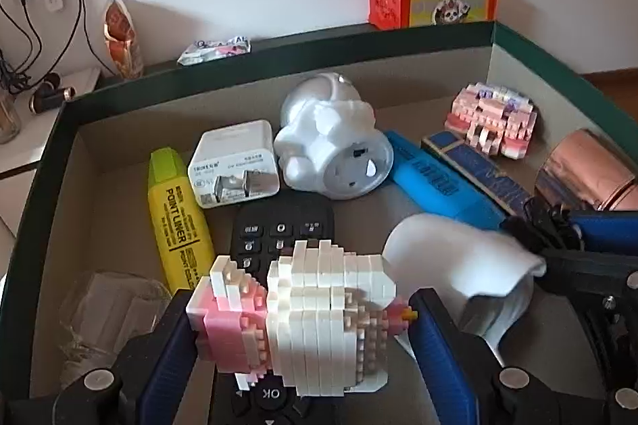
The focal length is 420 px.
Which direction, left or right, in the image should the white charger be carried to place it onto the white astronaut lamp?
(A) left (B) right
B

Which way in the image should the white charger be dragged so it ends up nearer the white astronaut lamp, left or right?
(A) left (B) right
B

